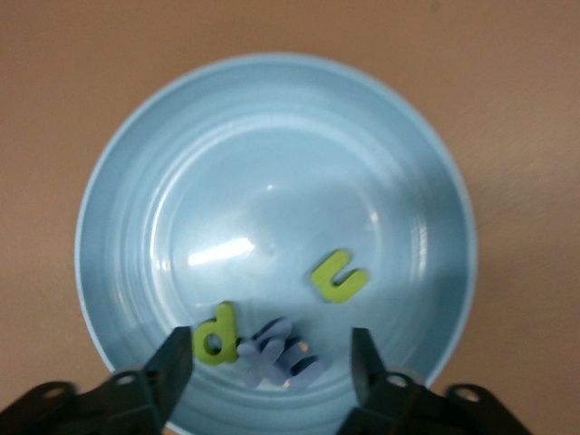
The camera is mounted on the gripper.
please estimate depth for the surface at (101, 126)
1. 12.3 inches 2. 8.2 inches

2.

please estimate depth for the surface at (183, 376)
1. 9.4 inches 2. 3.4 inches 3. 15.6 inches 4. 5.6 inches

4.

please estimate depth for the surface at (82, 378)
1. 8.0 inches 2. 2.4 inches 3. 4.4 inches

1.

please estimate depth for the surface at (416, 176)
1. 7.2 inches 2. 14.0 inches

1.

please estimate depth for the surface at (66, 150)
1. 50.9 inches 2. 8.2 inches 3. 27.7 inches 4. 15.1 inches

2.

